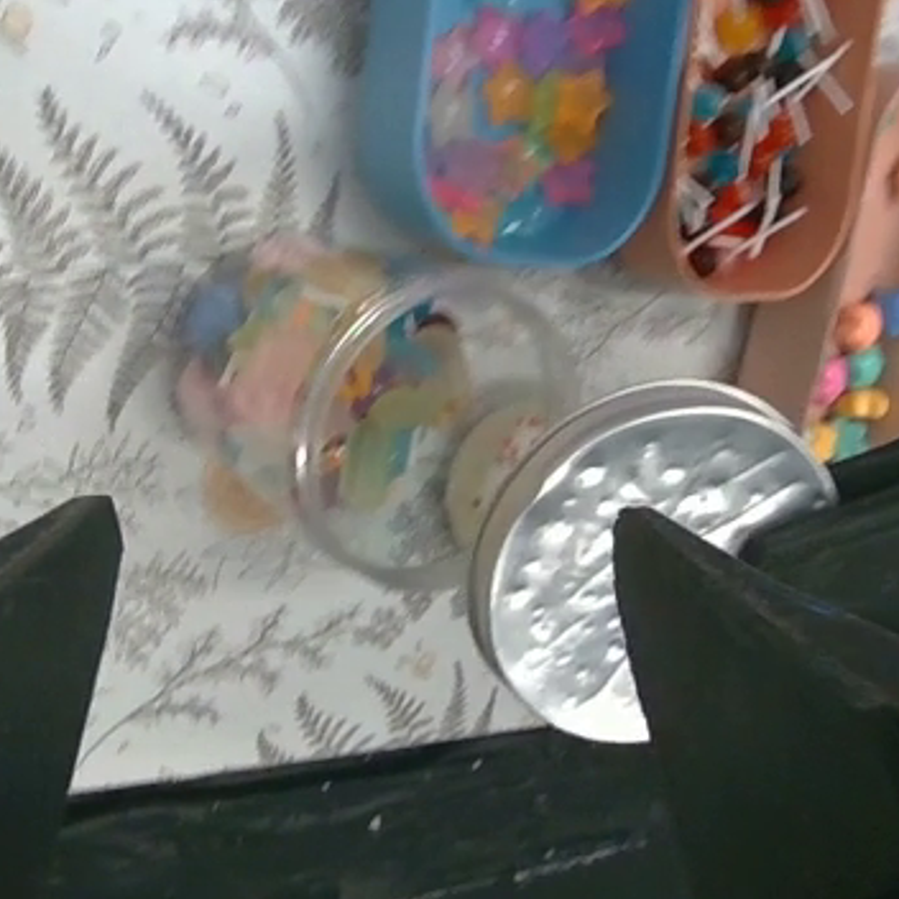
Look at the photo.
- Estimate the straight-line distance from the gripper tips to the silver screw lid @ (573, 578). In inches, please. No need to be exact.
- It's 3 in.
